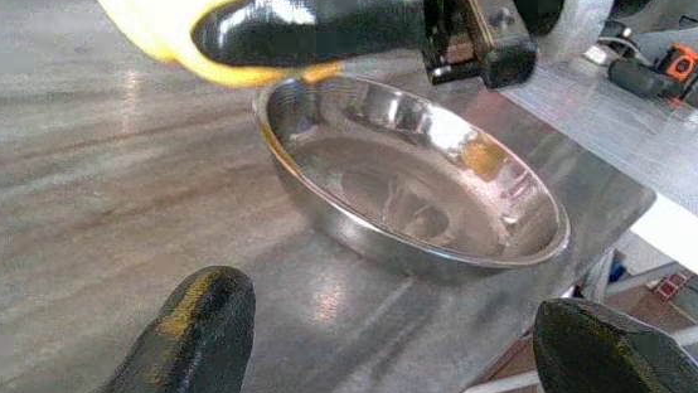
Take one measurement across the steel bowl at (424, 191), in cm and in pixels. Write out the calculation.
Physical size ≈ 13.9 cm
Edge pixels: (256, 107), (553, 256)
Size in pixels = √((553 - 256)² + (256 - 107)²) = 332 px
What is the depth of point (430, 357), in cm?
18.6
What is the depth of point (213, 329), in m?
0.077
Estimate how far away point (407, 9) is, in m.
0.137
